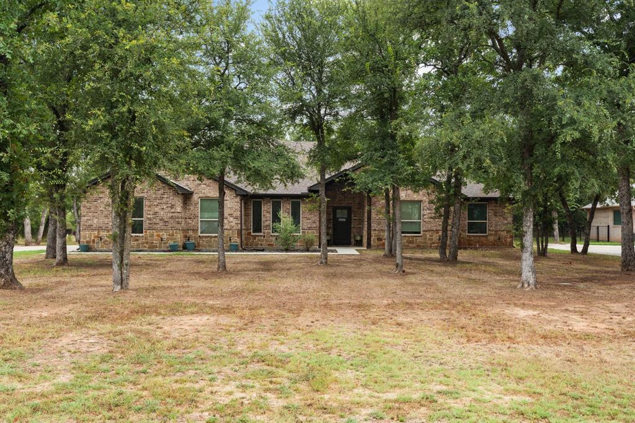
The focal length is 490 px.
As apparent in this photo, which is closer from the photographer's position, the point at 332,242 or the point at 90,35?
the point at 90,35

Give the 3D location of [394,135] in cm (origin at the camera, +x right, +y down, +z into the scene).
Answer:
(256, -252, 1622)

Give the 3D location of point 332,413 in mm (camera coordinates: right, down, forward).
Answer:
(130, 1803, 4367)

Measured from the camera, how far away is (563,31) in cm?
1180

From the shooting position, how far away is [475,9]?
1136cm

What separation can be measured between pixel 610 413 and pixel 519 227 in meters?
19.2

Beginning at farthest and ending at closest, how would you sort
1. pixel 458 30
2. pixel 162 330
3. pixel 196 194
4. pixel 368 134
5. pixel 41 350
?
1. pixel 196 194
2. pixel 368 134
3. pixel 458 30
4. pixel 162 330
5. pixel 41 350

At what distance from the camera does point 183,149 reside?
14.0 metres

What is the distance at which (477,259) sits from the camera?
20766 mm

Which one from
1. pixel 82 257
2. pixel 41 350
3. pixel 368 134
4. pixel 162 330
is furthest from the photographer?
pixel 82 257

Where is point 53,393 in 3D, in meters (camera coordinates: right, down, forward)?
(-2.57, 1.77, 4.76)

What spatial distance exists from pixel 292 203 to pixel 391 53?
40.5 feet

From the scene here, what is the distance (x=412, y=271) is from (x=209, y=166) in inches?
294

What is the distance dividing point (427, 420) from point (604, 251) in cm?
2723

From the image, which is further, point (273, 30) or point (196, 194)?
point (196, 194)

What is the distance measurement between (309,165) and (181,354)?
41.4 ft

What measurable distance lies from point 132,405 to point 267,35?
14581 mm

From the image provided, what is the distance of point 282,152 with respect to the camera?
15.7m

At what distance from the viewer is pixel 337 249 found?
992 inches

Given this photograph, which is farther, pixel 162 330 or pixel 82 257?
pixel 82 257

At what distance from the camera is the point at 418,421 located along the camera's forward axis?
4.21 meters

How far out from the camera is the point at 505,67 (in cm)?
1355

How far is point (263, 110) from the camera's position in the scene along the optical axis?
14828mm
